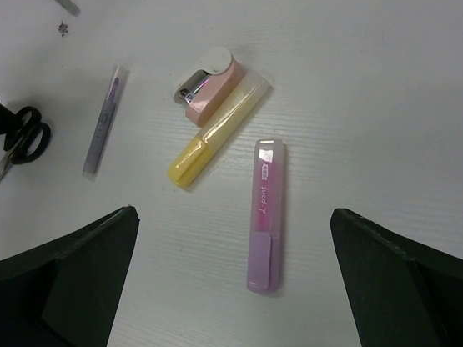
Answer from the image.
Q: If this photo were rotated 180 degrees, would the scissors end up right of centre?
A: yes
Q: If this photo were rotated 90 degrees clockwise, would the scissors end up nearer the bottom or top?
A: top
